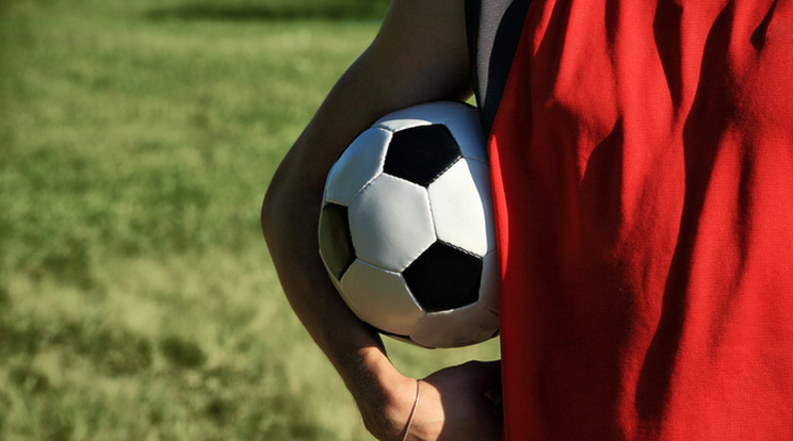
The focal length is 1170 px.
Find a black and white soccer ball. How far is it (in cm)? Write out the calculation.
Location: (415, 227)
Opposite edges: (404, 110), (427, 346)
Apparent span = √((427 - 404)² + (346 - 110)²) = 237 px
Physical span ≈ 21.5 cm
Depth = focal length · physical span / apparent span = 1170 · 21.5 / 237 = 106.1 cm
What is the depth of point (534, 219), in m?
0.935
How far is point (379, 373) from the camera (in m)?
1.015
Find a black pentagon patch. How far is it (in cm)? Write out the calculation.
Location: (421, 153)
Opposite edges: (384, 165), (456, 143)
Apparent span = √((456 - 384)² + (165 - 143)²) = 75 px
Physical span ≈ 6.9 cm
Depth = focal length · physical span / apparent span = 1170 · 6.9 / 75 = 107.6 cm
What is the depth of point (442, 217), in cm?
102.5
